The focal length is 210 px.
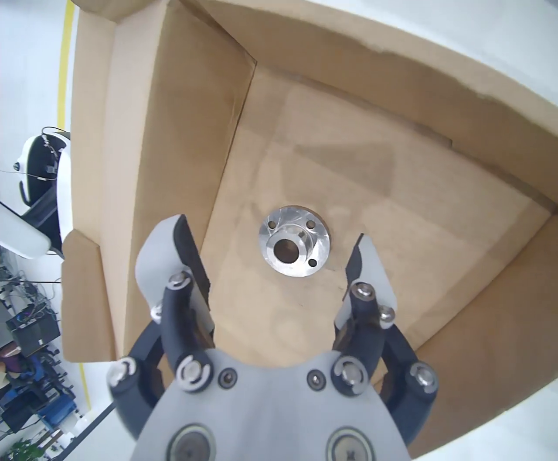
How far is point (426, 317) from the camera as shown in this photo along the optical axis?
5.71 inches

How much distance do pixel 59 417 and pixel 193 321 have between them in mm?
4384

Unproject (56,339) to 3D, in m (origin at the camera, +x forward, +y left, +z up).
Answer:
(2.700, 3.054, -1.502)

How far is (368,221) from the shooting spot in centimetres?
14.0

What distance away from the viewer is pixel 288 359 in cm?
20.5

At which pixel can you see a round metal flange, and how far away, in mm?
(293, 246), 147 mm

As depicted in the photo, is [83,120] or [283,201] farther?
[83,120]

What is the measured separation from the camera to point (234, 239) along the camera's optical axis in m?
0.187

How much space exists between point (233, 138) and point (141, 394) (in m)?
0.155

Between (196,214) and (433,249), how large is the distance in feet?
0.573

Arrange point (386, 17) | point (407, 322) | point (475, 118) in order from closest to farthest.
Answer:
1. point (475, 118)
2. point (386, 17)
3. point (407, 322)

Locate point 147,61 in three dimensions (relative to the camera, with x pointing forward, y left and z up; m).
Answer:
(0.098, 0.062, 0.085)

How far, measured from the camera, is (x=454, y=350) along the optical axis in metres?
0.127

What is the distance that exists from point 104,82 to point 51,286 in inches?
117.79

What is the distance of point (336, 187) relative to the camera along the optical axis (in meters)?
0.141

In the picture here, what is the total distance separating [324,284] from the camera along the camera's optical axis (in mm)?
168

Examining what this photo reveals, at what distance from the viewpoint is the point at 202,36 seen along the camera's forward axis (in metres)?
0.101

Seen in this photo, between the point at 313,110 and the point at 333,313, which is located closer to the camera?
the point at 313,110
